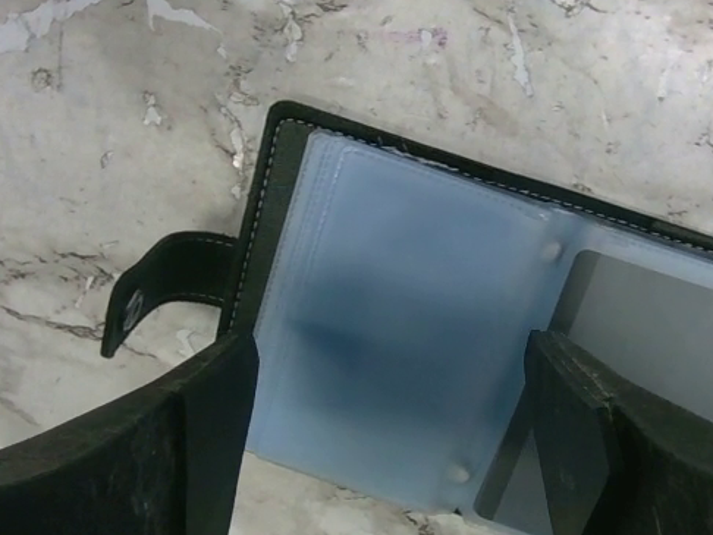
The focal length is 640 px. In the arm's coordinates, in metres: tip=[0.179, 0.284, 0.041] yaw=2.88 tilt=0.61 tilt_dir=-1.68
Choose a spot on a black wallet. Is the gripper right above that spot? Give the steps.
Black wallet: at (410, 254)
Going straight down, the gripper lands at: (401, 319)
Gap right in the image ~ 0.003 m
Gap up in the image ~ 0.017 m
Image right, in the arm's axes = (cos(yaw), sin(yaw)) = (cos(2.88), sin(2.88)) = (-0.966, 0.259)
Image up, in the arm's axes = (-sin(yaw), cos(yaw)) = (-0.259, -0.966)
Move = gap right * image right + gap up * image up = 0.003 * (-0.966, 0.259) + 0.017 * (-0.259, -0.966) = (-0.007, -0.016) m
Goal = tip + move = (0.179, 0.284) + (-0.007, -0.016) = (0.172, 0.268) m
Distance to move = sqrt((-0.007)**2 + (-0.016)**2) = 0.017 m
Lined up (within 0.02 m)? 0.017 < 0.02, so yes
